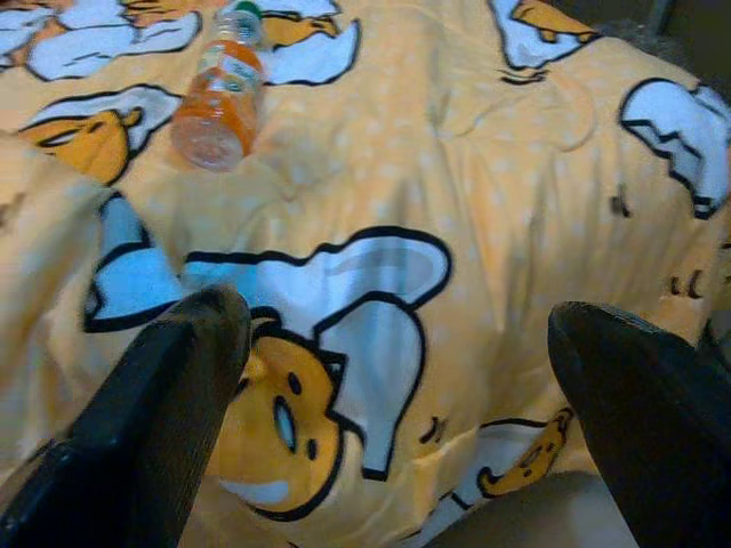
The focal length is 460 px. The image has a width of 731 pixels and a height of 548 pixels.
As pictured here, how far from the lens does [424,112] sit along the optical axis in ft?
1.128

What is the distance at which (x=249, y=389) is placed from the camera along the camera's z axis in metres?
0.220

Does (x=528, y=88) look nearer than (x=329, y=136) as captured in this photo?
No

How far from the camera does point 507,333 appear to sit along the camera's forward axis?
0.318 meters

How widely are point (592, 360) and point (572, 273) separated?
278 millimetres

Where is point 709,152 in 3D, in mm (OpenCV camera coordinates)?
(278, -96, 370)

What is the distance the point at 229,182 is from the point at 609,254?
284 millimetres

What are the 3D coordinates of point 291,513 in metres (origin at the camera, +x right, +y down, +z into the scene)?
(-0.037, 0.122, 0.233)

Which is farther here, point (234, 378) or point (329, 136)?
point (329, 136)

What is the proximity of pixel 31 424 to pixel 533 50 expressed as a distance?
18.36 inches

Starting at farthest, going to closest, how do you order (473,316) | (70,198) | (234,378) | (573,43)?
(573,43), (473,316), (70,198), (234,378)

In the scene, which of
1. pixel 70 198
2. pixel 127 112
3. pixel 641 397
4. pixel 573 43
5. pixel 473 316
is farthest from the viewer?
pixel 573 43

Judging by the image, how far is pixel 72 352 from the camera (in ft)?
0.699

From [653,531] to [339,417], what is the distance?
207 mm

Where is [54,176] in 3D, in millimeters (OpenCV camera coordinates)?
(-165, -51, 245)

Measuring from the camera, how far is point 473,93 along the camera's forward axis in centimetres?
37.5

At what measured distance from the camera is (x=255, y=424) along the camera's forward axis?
0.224 meters

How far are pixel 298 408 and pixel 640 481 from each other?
0.204 m

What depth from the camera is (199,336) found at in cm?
7.6

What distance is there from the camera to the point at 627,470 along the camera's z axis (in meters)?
0.077

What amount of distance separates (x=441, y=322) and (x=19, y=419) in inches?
9.03

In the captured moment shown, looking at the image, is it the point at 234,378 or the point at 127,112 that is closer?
the point at 234,378

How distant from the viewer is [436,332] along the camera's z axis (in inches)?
11.66
